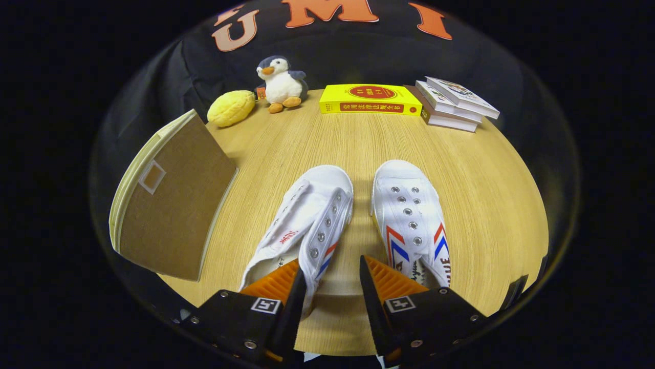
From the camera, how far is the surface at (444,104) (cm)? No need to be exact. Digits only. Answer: 29
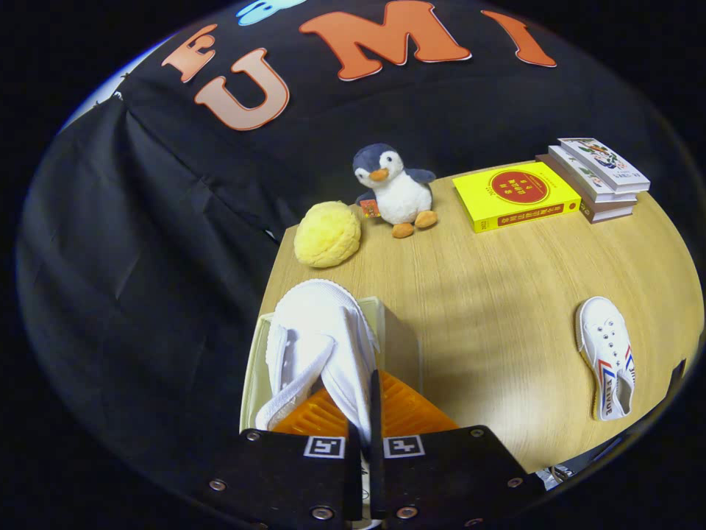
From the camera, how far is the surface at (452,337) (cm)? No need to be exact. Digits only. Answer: 34
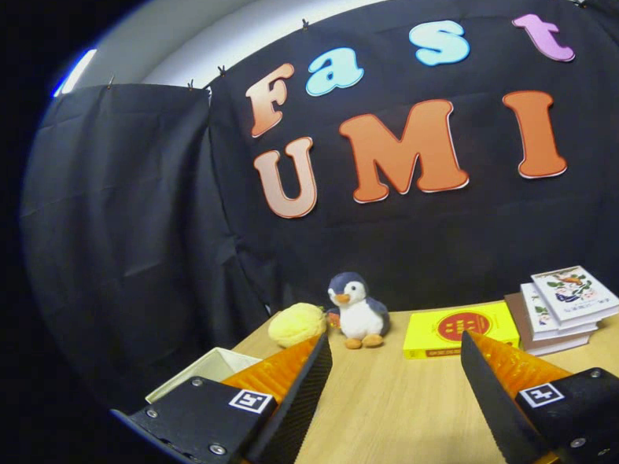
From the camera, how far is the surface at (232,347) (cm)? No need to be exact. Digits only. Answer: 113
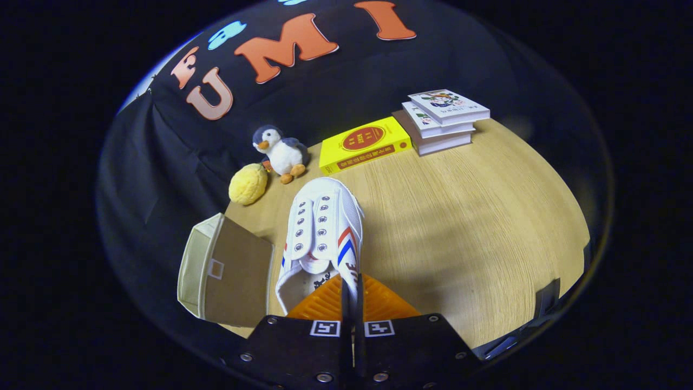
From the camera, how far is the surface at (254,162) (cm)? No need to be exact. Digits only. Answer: 91
